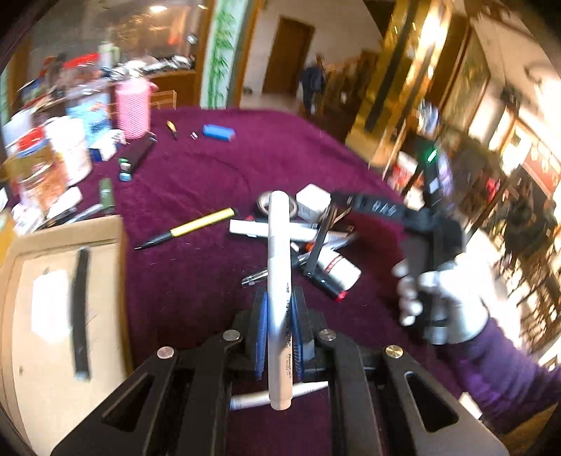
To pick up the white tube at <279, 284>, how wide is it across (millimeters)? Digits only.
11
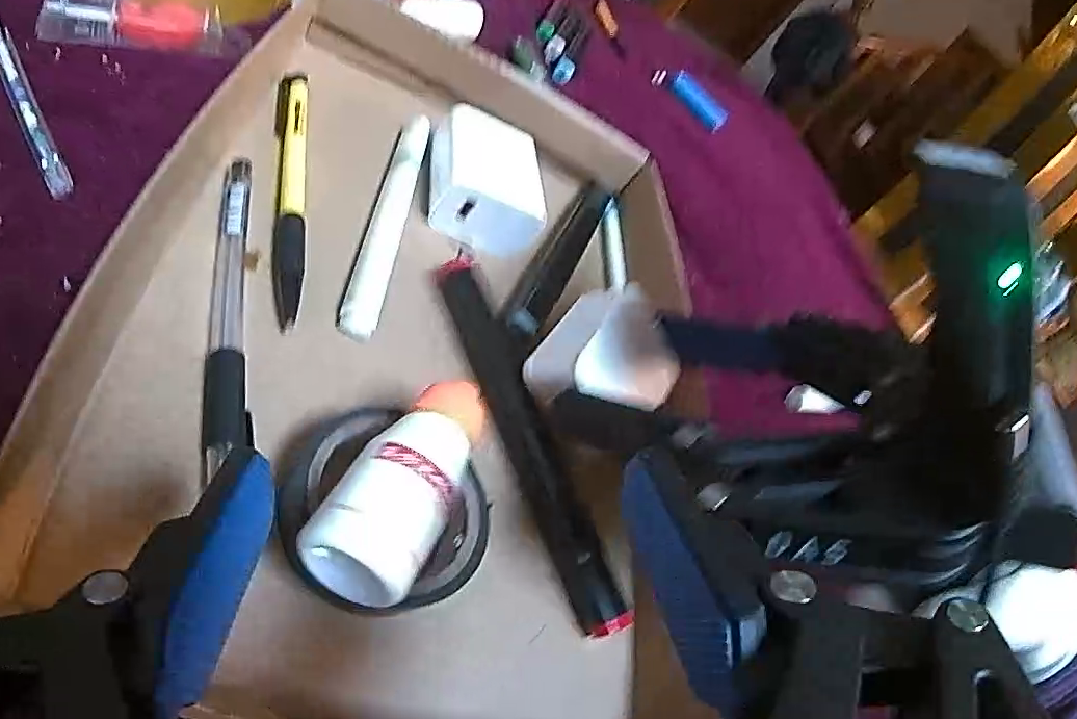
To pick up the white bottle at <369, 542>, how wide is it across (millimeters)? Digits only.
25
